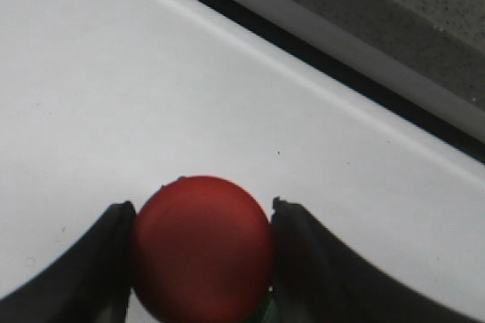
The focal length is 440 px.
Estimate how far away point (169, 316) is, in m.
0.099
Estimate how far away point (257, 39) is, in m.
0.330
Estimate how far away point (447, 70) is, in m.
0.273
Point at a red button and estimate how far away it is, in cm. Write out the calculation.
Pixel: (202, 252)
Opposite edges: (131, 255), (273, 255)
Span in the image = 273 − 131 = 142 px
Physical span ≈ 3.3 cm
Distance = focal length × physical span ÷ span in the image = 440 × 3.3 ÷ 142 = 10.2 cm
